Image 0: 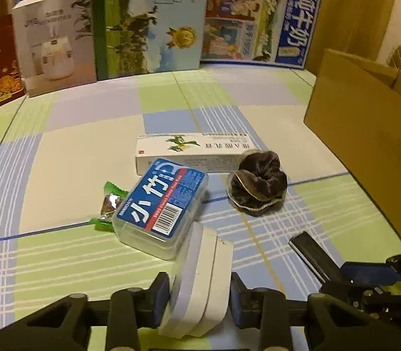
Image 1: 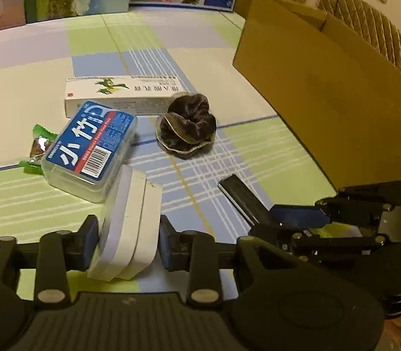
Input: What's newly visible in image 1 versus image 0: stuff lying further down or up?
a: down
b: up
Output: a: down
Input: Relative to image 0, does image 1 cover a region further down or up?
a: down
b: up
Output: a: down
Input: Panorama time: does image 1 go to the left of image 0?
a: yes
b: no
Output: b: no
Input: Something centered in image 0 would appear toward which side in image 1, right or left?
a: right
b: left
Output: b: left
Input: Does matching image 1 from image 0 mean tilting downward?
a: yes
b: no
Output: a: yes
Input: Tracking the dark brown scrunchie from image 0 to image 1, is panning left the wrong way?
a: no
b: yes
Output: a: no
